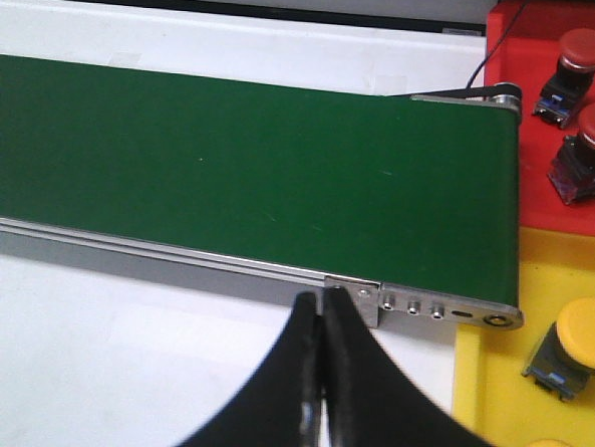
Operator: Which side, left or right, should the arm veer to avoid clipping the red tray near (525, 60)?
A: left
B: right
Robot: A
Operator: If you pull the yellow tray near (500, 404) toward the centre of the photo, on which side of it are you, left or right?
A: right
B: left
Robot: B
